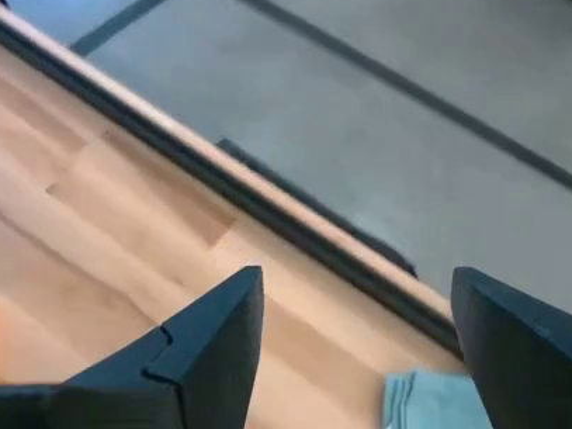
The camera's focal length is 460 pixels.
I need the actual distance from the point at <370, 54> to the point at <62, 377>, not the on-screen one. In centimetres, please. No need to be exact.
Roughly 173 centimetres.

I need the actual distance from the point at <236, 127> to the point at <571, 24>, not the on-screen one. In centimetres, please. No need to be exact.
Roughly 173 centimetres.

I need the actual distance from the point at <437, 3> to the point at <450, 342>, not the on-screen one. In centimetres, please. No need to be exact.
Roughly 203 centimetres.

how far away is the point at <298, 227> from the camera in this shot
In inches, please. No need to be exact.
I'd estimate 17 inches.

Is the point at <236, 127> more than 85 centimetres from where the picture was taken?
Yes

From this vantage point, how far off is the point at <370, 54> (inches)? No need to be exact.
Depth: 72 inches.

